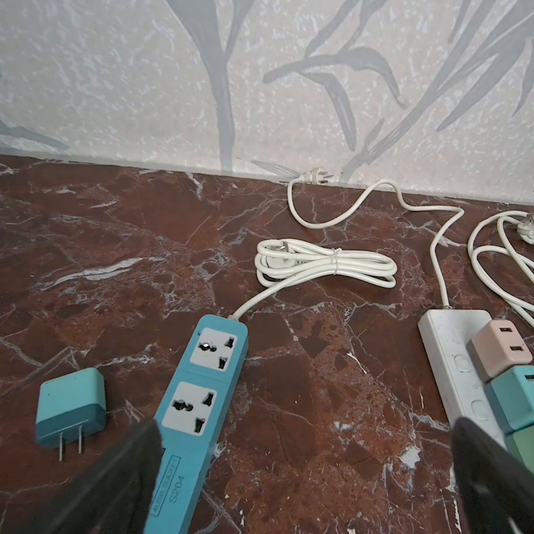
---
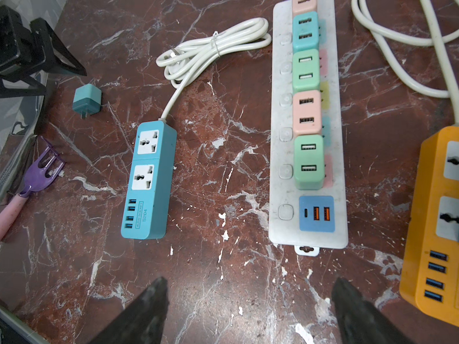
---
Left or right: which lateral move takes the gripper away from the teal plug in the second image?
right
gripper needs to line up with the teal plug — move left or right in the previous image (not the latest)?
left
